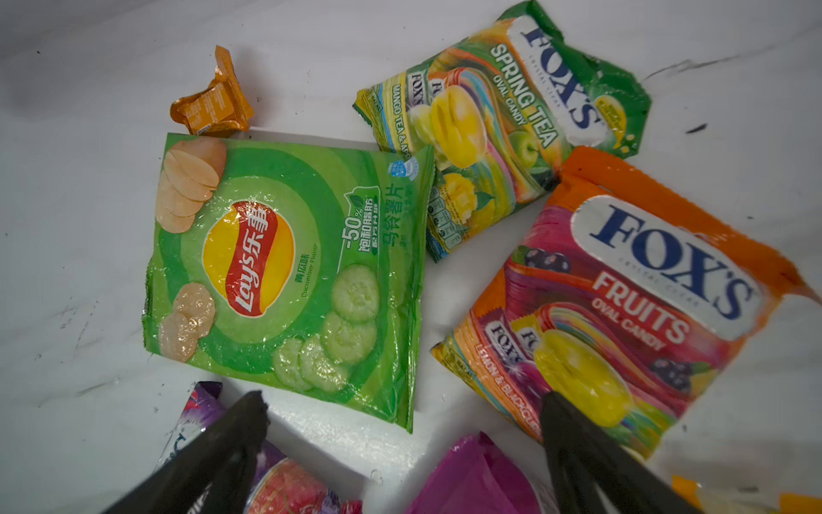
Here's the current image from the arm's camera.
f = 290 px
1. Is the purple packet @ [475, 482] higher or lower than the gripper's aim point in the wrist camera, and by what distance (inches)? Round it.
down 3 in
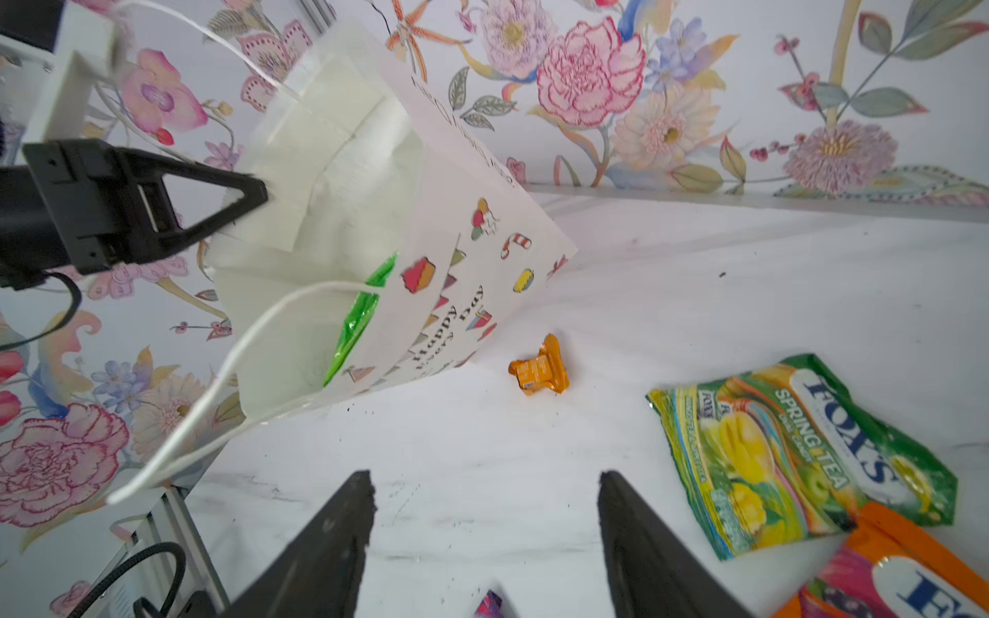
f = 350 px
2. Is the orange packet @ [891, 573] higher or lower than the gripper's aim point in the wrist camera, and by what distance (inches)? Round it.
down 6 in
